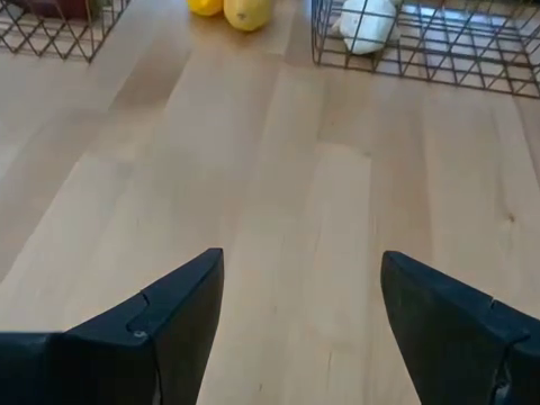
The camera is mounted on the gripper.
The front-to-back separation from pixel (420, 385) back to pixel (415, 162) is 22 centimetres.
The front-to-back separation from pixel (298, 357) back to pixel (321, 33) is 19 centimetres.
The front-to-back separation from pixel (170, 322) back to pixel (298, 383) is 14 centimetres.
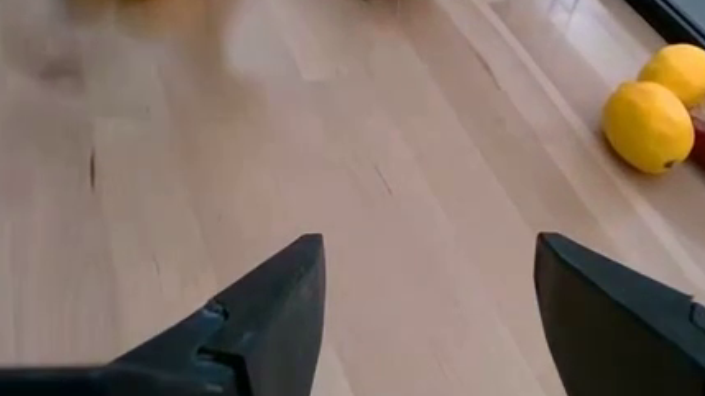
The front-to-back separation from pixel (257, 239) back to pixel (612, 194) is 5 centimetres.
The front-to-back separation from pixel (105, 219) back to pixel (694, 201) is 6 centimetres.
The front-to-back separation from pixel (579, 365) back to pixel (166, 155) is 24 centimetres.
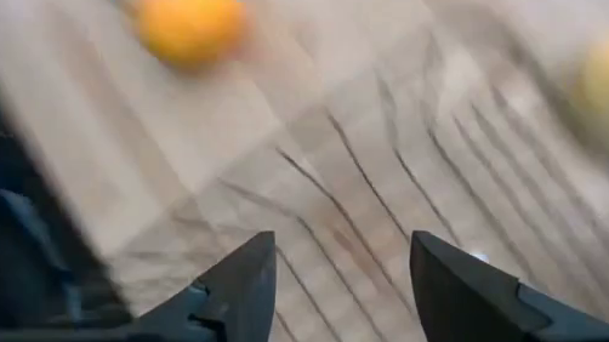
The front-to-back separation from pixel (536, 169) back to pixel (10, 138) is 9 centimetres.
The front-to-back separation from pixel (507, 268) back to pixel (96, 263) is 6 centimetres.
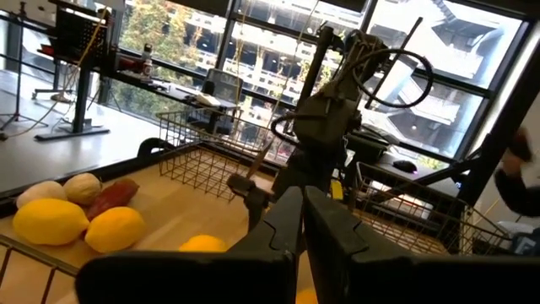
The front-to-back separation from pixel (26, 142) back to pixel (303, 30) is 93 centimetres.
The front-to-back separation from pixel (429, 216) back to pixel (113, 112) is 295 centimetres.
